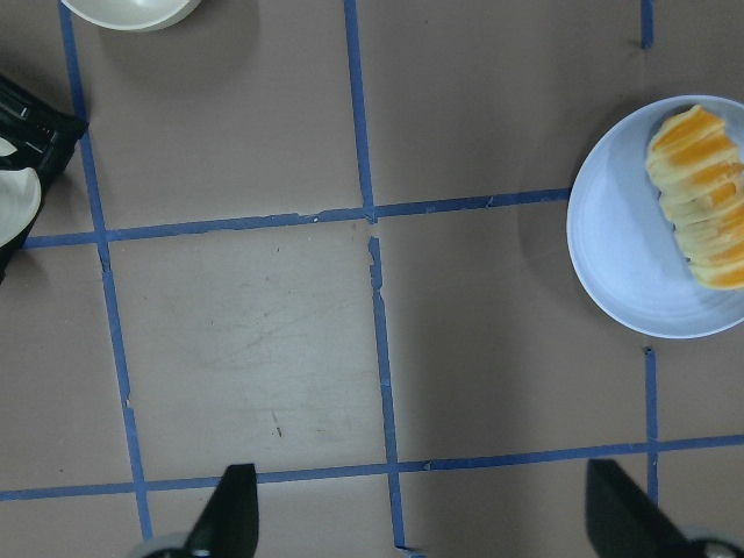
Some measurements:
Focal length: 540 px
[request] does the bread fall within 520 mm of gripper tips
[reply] Yes.
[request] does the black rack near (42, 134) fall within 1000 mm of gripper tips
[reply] Yes.
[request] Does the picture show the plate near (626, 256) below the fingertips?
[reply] No.
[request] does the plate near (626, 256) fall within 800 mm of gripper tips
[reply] Yes.
